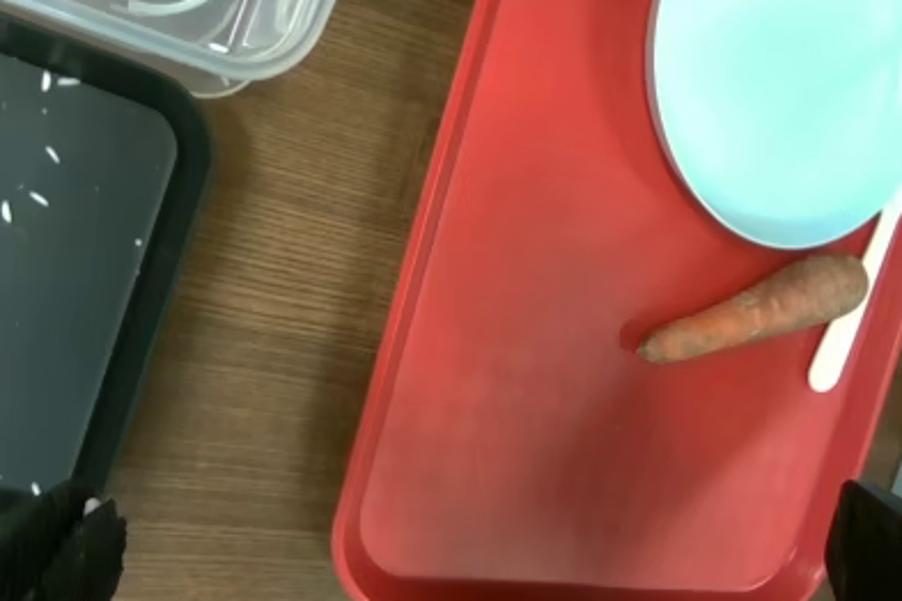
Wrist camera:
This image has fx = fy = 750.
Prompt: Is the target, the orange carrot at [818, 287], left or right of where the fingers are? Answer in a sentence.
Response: For alignment with the orange carrot, the direction of travel is right.

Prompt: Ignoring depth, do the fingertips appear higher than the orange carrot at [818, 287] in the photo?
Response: No.

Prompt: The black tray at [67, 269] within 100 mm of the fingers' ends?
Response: no

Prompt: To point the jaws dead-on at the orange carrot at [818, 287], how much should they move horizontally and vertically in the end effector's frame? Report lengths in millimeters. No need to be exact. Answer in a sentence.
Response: Aligning the claw with the orange carrot at [818, 287] in the gripper's own frame takes 166 mm to the right and 98 mm down.

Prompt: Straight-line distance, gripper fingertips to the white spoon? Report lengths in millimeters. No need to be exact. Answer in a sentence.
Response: From the fingertips, the distance to the white spoon comes to 364 mm.

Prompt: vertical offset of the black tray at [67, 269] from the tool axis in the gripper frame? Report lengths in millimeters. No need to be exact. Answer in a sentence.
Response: The up/down offset of the black tray at [67, 269] from the tool axis, in the tool frame, is 45 mm down.

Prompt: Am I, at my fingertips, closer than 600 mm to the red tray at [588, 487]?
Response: yes

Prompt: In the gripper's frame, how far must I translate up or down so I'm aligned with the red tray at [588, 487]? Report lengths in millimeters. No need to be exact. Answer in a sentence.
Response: The up/down move of the end effector in its own frame that lines it up with the red tray at [588, 487] is 187 mm down.

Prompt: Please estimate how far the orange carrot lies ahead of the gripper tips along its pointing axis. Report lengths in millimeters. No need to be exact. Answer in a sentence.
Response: Counting only the direction the gripper points, the orange carrot is ahead of the jaw tips by 244 mm.

